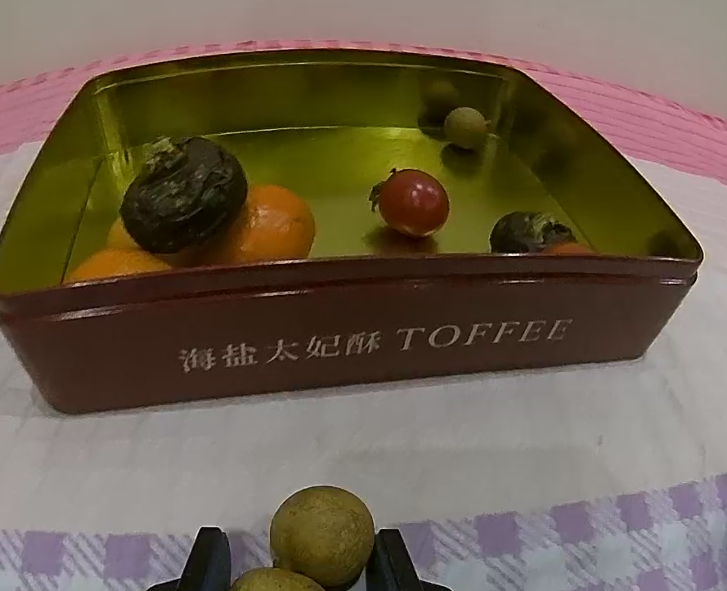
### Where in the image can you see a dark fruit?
x=185, y=194

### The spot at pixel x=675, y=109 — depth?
Around 45.2 centimeters.

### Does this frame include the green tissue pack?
No

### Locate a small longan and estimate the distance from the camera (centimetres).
x=464, y=126, 26.8 centimeters

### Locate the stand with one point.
I can't see the stand here.

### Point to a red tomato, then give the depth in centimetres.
x=414, y=202, 19.8 centimeters

